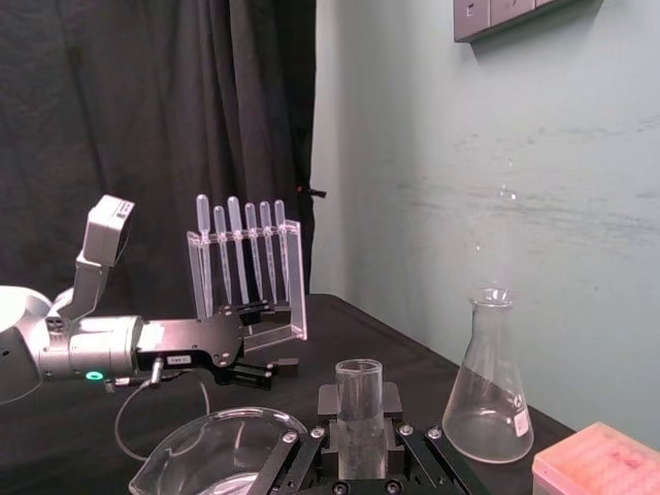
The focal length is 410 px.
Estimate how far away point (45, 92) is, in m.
1.001
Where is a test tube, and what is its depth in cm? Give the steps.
Pixel: (359, 411)
Endpoints: (337, 420), (384, 418)
Apparent size = sqrt((384 - 337)^2 + (420 - 418)^2) = 47 px
Real size: about 1.7 cm
Depth = focal length * real size / apparent size = 410 * 1.7 / 47 = 14.8 cm
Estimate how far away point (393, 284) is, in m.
1.119
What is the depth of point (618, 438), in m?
0.308
